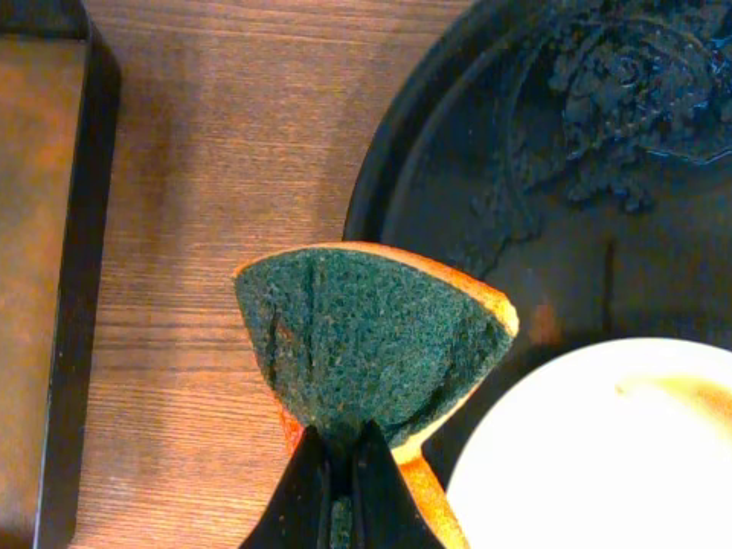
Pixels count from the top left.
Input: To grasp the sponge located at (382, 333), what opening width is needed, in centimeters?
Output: 3.6 centimeters
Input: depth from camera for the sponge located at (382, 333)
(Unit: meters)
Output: 0.091 meters
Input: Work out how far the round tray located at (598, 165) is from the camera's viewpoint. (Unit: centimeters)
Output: 23.3 centimeters
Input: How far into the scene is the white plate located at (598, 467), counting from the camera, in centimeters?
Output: 22.2 centimeters
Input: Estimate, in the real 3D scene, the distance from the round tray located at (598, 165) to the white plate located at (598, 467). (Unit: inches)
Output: 5.5 inches
